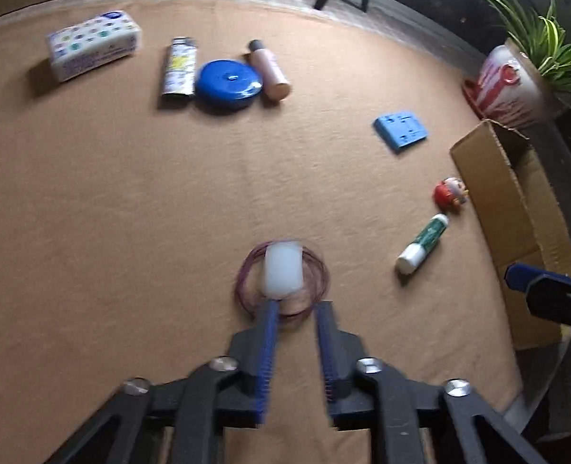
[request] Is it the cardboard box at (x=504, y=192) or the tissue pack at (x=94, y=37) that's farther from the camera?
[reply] the cardboard box
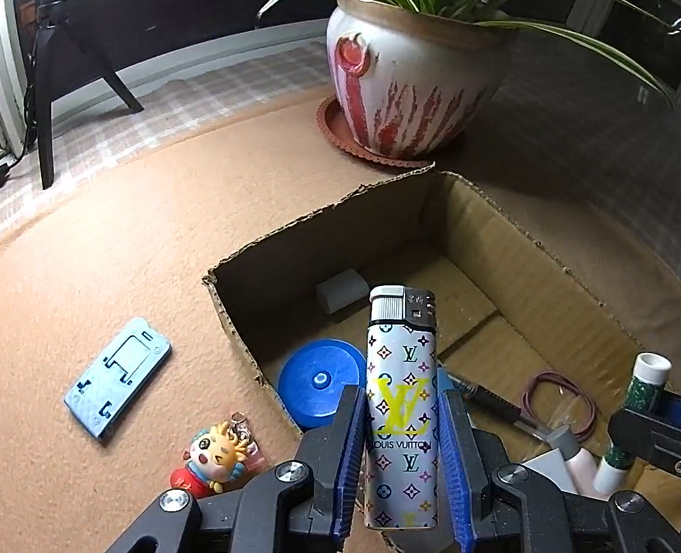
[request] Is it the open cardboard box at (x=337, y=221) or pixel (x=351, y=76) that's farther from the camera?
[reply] pixel (x=351, y=76)
